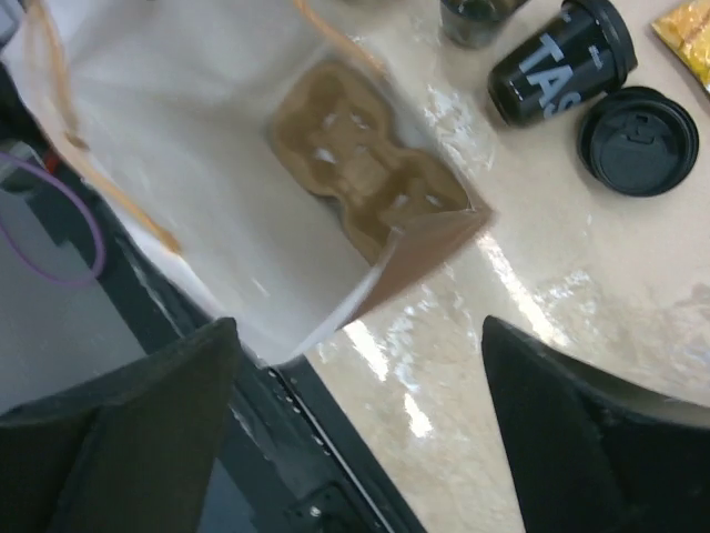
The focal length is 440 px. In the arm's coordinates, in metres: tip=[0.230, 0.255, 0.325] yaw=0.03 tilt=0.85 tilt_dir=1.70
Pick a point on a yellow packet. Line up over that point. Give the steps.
Yellow packet: at (683, 28)
Where the gripper would land: (397, 279)
Gap right in the image ≈ 0.260 m
Gap up in the image ≈ 0.230 m
Image right, in the arm's axes = (cos(yaw), sin(yaw)) = (cos(0.03), sin(0.03)) = (1.000, 0.030)
Image up, in the arm's axes = (-sin(yaw), cos(yaw)) = (-0.030, 1.000)
Move = gap right × image right + gap up × image up = 0.260 × (1.000, 0.030) + 0.230 × (-0.030, 1.000) = (0.253, 0.238) m
New position = tip + move = (0.230, 0.255) + (0.253, 0.238) = (0.483, 0.493) m
Length of the move = √(0.253² + 0.238²) = 0.347 m
Lined up to begin with (within 0.02 m)? 0.347 ≥ 0.02, so no
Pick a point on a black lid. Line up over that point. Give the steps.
Black lid: at (639, 141)
Where the gripper would land: (397, 279)
Gap right in the image ≈ 0.225 m
Gap up in the image ≈ 0.130 m
Image right, in the arm's axes = (cos(yaw), sin(yaw)) = (cos(0.03), sin(0.03)) = (1.000, 0.030)
Image up, in the arm's axes = (-sin(yaw), cos(yaw)) = (-0.030, 1.000)
Move = gap right × image right + gap up × image up = 0.225 × (1.000, 0.030) + 0.130 × (-0.030, 1.000) = (0.221, 0.137) m
New position = tip + move = (0.230, 0.255) + (0.221, 0.137) = (0.451, 0.392) m
Length of the move = √(0.221² + 0.137²) = 0.260 m
Lined up to begin with (within 0.02 m)? 0.260 ≥ 0.02, so no
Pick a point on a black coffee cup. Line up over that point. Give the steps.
Black coffee cup: at (580, 56)
Where the gripper would land: (397, 279)
Gap right in the image ≈ 0.152 m
Gap up in the image ≈ 0.187 m
Image right, in the arm's axes = (cos(yaw), sin(yaw)) = (cos(0.03), sin(0.03)) = (1.000, 0.030)
Image up, in the arm's axes = (-sin(yaw), cos(yaw)) = (-0.030, 1.000)
Move = gap right × image right + gap up × image up = 0.152 × (1.000, 0.030) + 0.187 × (-0.030, 1.000) = (0.146, 0.192) m
New position = tip + move = (0.230, 0.255) + (0.146, 0.192) = (0.376, 0.447) m
Length of the move = √(0.146² + 0.192²) = 0.241 m
Lined up to begin with (within 0.02 m)? 0.241 ≥ 0.02, so no
